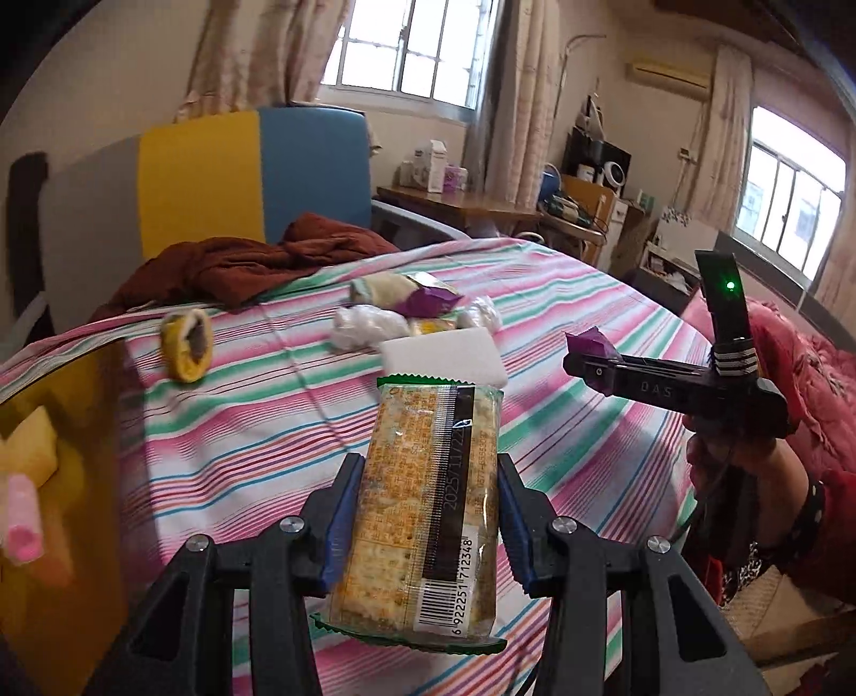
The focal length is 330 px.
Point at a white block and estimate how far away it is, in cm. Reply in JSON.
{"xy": [443, 353], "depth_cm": 26.9}
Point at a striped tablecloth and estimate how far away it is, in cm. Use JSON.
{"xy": [257, 428], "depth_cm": 21.2}
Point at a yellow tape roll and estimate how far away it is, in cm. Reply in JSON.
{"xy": [187, 345], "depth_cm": 22.5}
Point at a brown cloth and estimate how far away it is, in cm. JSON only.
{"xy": [257, 263], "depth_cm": 37.7}
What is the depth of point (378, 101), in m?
1.075
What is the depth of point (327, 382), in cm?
26.9
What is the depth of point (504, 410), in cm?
27.1
